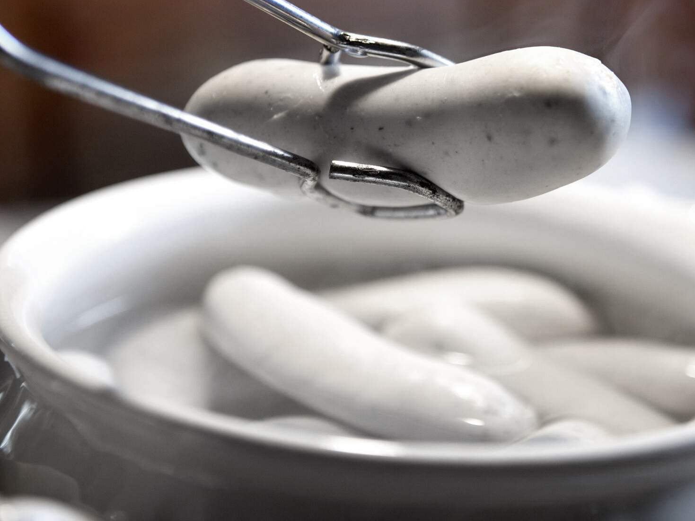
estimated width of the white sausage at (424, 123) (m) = 0.03
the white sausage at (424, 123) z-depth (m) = 0.32
